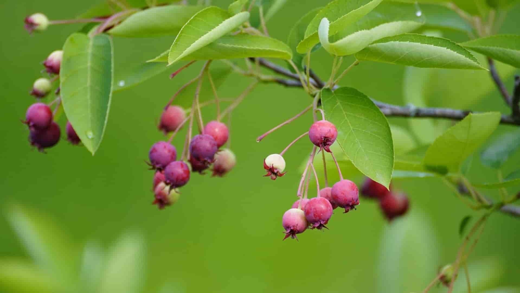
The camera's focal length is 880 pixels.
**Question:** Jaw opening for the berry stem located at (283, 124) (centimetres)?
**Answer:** 0.1 cm

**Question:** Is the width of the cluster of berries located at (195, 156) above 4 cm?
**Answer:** no

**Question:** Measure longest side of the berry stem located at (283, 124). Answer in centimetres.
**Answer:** 2.1 cm

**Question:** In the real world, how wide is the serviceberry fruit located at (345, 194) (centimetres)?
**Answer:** 0.9 cm

